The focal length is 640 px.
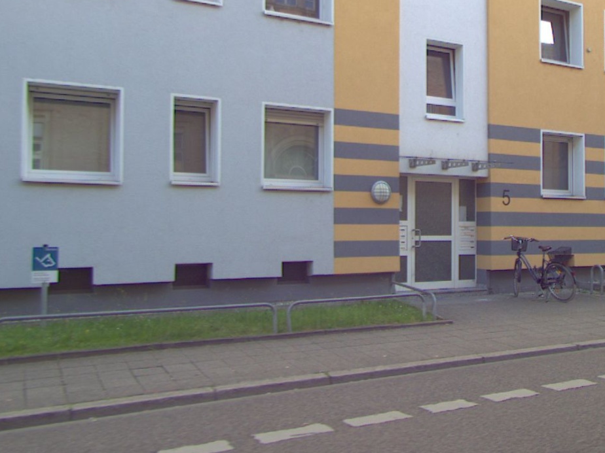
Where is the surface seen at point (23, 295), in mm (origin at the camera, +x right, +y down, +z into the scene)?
(-3793, 898, 9630)

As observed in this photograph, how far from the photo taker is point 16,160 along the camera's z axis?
9.43 m

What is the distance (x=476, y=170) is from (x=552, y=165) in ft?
7.75

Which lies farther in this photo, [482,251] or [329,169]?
[482,251]

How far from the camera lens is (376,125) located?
11.4 metres

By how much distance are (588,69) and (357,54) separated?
5757 millimetres

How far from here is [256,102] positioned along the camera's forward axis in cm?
1062

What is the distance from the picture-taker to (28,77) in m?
9.48

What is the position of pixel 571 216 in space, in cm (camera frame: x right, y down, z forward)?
(582, -19, 1326)

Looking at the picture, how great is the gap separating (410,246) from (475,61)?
12.3ft

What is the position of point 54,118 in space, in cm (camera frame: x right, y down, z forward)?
(-362, -155, 1016)

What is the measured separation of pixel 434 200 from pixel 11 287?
7.29m

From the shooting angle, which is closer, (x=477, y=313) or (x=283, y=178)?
(x=477, y=313)

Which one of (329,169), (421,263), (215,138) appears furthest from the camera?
(421,263)

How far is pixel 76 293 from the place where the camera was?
9.86 metres

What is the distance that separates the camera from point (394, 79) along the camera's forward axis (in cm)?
1160

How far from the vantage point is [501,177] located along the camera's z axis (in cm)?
1251

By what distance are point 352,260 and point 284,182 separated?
5.74 ft

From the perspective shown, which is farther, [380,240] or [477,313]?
[380,240]

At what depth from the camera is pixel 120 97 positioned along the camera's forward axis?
9.89 meters

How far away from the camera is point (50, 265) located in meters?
9.13

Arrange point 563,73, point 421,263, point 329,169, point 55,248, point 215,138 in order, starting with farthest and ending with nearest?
point 563,73 → point 421,263 → point 329,169 → point 215,138 → point 55,248

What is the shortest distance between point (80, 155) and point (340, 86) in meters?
4.27
